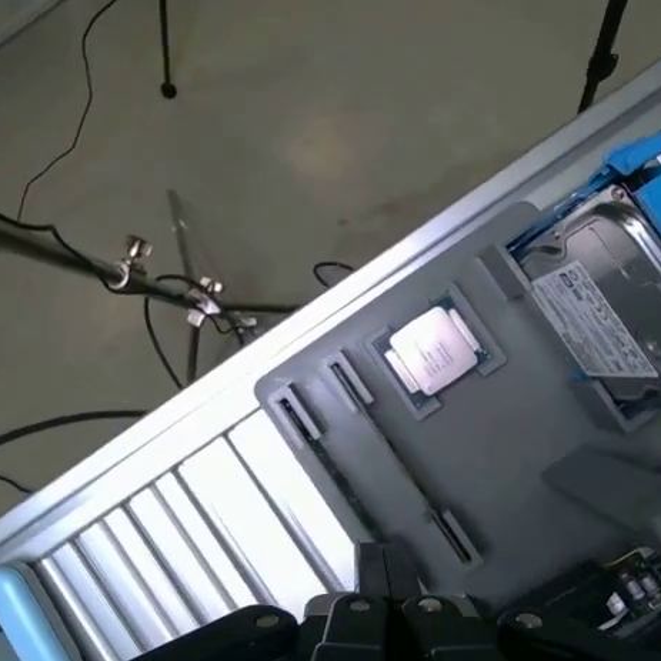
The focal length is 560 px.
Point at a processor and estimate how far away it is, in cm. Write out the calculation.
Pixel: (434, 350)
Endpoints: (397, 375), (467, 327)
Apparent size = √((467 - 397)² + (375 - 327)²) = 85 px
True size ≈ 4.9 cm
Distance = focal length × true size / apparent size = 560 × 4.9 / 85 = 32.3 cm
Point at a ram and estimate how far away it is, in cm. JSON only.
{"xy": [343, 483], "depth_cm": 33.2}
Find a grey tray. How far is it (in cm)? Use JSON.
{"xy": [523, 480], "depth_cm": 33.7}
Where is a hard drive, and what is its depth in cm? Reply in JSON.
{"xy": [614, 320], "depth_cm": 24.7}
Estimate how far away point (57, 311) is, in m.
1.226
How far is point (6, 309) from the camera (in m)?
1.233
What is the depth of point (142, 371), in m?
1.207
